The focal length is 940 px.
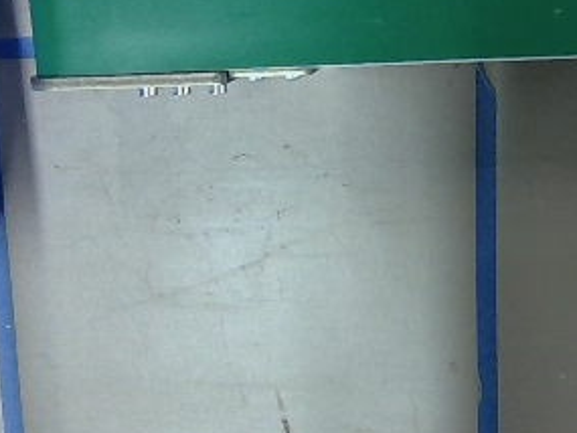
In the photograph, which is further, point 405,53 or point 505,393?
point 505,393

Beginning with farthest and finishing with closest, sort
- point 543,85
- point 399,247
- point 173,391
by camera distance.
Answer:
1. point 173,391
2. point 399,247
3. point 543,85

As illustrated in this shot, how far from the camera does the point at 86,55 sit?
38.4cm

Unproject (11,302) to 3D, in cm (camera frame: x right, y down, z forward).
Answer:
(-13.5, 4.1, 49.1)

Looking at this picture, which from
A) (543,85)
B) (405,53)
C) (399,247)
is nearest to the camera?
(405,53)

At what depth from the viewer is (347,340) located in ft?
1.550

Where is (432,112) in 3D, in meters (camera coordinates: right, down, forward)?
(0.068, -0.049, 0.439)

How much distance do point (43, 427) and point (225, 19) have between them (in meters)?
0.246

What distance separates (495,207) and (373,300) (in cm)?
7.6

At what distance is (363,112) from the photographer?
0.444 m

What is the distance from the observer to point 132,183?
18.41 inches

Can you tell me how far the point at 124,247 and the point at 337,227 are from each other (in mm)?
105

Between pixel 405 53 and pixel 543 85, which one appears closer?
pixel 405 53

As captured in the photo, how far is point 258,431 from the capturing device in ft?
1.608

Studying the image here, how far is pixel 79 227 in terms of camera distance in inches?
18.76

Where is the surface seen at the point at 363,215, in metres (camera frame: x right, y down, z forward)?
(0.036, 0.000, 0.456)

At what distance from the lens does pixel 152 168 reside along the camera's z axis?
46.5 centimetres

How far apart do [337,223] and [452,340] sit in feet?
0.269

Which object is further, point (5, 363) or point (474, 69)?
point (5, 363)

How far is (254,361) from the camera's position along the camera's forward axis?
481mm

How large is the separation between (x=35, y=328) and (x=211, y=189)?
0.115 m

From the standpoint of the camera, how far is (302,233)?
462mm

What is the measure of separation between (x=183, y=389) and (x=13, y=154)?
142 millimetres
